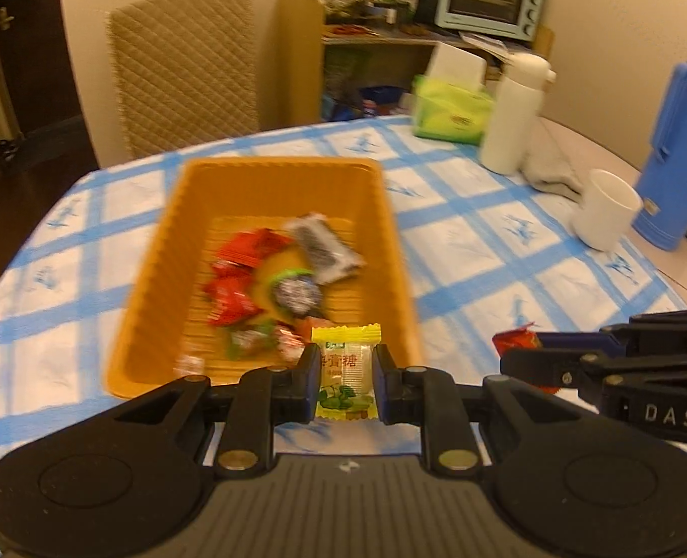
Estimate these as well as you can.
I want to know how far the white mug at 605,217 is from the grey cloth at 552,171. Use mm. 135 millimeters
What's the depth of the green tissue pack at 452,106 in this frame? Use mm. 532 millimeters
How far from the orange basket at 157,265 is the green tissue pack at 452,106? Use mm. 485 millimeters
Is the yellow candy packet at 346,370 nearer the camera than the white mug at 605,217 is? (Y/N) Y
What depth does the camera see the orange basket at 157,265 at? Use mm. 284 millimeters
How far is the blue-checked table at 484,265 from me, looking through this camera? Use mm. 393 millimeters
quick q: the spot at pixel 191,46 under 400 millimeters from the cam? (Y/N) N
